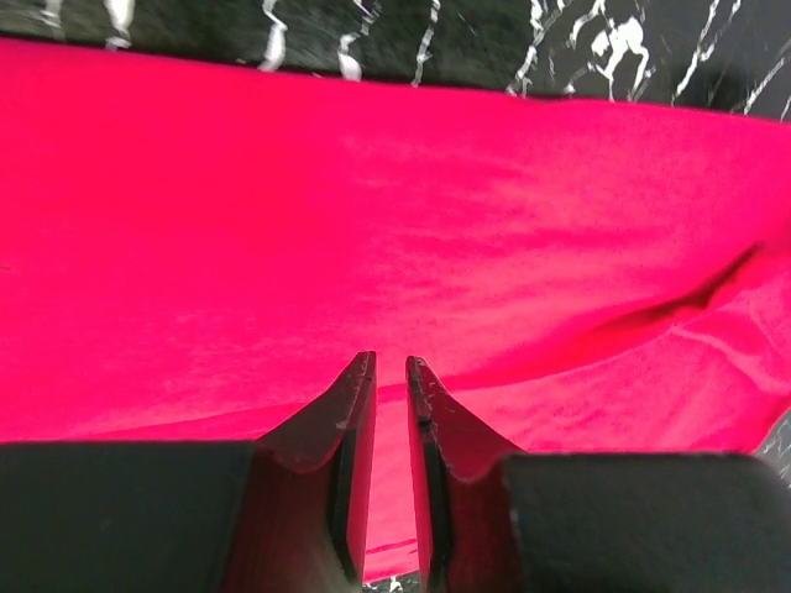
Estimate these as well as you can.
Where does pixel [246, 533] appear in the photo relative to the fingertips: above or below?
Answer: Pixel [246, 533] appears below the fingertips in the photo.
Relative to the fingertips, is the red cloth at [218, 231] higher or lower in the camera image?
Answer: The red cloth at [218, 231] is higher in the camera image.
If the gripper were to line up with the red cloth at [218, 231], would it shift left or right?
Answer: From what I can see, left.
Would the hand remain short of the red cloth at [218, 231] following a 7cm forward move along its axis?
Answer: No.
